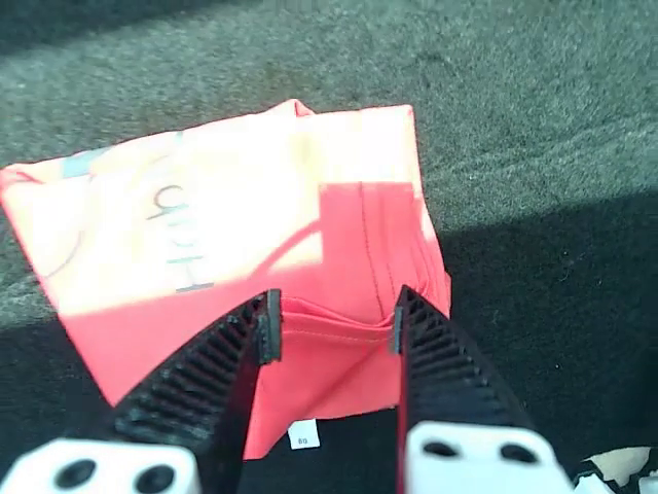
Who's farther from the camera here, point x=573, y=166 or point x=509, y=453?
Point x=573, y=166, by depth.
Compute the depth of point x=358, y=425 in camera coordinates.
9.6 in from the camera.
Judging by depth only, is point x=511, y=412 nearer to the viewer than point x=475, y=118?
Yes
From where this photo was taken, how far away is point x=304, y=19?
Approximately 8.1 in.
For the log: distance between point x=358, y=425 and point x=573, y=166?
It's about 6.5 in.
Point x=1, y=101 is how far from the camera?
Maybe 8.6 in.
